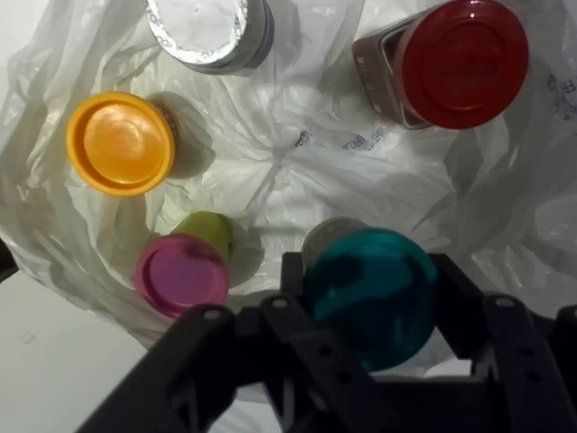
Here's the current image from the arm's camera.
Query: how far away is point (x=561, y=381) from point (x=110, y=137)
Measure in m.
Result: 0.203
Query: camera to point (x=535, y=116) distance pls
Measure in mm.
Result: 229
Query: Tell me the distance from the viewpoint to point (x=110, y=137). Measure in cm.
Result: 21.5
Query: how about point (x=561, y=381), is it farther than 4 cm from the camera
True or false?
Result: True.
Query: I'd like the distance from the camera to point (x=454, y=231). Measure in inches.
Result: 10.8
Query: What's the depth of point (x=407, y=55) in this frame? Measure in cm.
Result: 15.4
